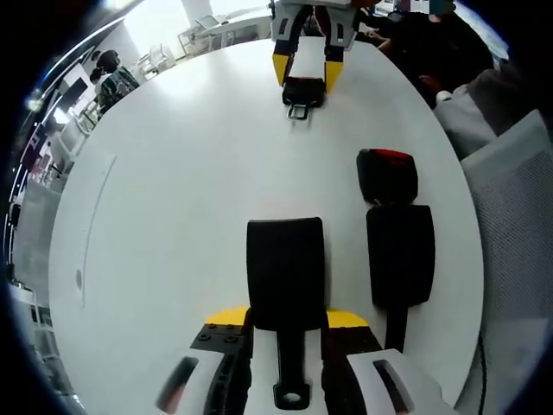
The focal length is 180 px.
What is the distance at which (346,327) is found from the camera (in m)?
0.076

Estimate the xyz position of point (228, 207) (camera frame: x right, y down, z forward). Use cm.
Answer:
(-5.1, -1.3, 15.9)

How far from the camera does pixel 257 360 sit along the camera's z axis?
117 mm

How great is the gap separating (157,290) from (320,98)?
271 millimetres

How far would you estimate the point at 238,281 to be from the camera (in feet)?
0.454

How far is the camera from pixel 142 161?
0.650 ft

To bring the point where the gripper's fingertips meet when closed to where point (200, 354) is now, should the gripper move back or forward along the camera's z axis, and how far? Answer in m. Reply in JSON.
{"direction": "back", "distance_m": 0.063}

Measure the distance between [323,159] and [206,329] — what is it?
6.46 inches

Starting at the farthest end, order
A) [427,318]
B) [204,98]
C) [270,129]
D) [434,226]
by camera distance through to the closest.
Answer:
[204,98] > [270,129] > [434,226] > [427,318]

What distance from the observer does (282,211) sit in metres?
0.153

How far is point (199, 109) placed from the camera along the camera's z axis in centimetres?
21.6

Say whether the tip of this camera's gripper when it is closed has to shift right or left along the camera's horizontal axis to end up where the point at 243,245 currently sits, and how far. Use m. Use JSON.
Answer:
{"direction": "left", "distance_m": 0.038}

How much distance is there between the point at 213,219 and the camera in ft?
0.514

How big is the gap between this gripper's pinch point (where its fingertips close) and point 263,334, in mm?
37

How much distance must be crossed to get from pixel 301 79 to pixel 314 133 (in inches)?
3.31

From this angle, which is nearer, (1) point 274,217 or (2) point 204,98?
(1) point 274,217

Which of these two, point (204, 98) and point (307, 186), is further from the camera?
point (204, 98)

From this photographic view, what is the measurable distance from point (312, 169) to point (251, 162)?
0.198 ft

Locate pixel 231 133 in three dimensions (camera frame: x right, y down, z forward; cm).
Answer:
(-6.3, -10.2, 18.8)

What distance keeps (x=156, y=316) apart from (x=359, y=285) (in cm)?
19.2

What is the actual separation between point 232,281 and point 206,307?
35mm

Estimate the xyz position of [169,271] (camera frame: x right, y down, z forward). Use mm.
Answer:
(-111, 47, 145)

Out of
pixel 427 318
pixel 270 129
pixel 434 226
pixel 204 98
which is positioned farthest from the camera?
pixel 204 98

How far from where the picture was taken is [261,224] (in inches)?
4.44

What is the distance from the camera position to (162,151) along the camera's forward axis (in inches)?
7.71

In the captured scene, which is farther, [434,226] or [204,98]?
[204,98]

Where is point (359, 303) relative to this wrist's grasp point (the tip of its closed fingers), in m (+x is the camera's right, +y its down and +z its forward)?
(0.054, 0.006, 0.009)
